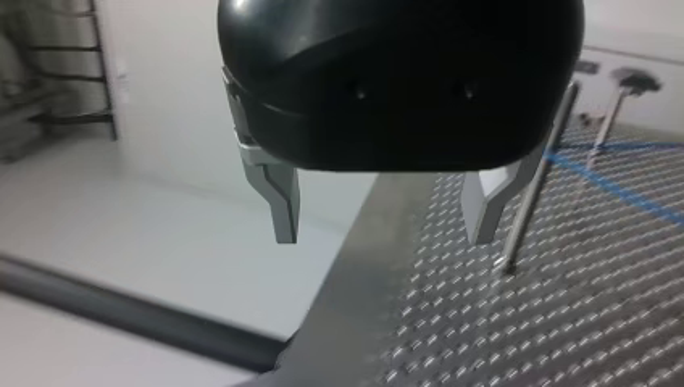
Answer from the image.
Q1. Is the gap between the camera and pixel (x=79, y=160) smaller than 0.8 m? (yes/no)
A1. no

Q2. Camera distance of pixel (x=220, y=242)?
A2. roughly 1.45 m

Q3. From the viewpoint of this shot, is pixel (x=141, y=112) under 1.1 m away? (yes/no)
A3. no

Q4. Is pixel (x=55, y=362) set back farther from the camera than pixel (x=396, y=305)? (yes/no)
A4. yes

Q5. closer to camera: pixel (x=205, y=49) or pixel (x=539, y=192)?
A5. pixel (x=539, y=192)

